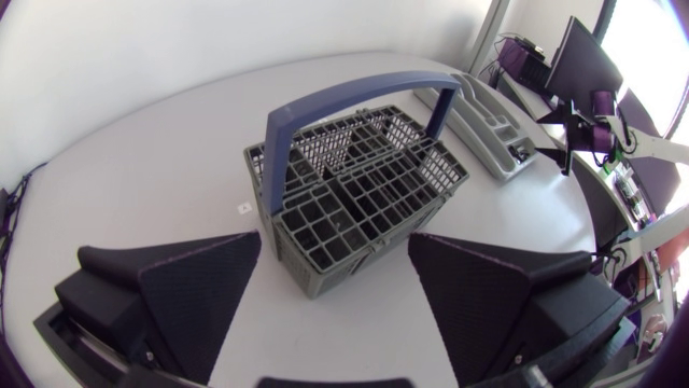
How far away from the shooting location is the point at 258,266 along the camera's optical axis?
0.277 meters

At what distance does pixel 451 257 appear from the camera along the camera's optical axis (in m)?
0.072

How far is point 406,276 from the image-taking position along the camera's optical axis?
0.296 m

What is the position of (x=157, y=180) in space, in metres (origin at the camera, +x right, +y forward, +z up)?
(-0.291, 0.326, -0.008)

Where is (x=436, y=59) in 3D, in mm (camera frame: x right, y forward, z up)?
(516, 1059, 585)

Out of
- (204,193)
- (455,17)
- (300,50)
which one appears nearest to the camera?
(204,193)

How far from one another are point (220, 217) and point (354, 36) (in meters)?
0.678

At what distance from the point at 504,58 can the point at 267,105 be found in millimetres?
1385

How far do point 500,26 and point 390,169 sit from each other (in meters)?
0.917

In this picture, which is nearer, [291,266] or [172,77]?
[291,266]

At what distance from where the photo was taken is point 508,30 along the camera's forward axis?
4.323 feet

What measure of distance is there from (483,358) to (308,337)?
0.239m

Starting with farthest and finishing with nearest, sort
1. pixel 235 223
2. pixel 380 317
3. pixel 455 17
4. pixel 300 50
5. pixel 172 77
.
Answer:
pixel 455 17 → pixel 300 50 → pixel 172 77 → pixel 235 223 → pixel 380 317

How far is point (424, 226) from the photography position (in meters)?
0.350

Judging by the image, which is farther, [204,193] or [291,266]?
[204,193]

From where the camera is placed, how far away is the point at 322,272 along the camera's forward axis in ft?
0.552

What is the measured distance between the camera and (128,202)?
0.950ft

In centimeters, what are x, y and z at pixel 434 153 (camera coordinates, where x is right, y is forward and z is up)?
(13.6, 31.3, 3.0)

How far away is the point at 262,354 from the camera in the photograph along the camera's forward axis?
21.0 centimetres

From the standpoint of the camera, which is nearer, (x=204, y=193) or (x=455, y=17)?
(x=204, y=193)

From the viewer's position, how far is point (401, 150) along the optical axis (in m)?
0.268

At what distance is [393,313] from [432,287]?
0.728 feet

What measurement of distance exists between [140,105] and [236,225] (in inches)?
17.00
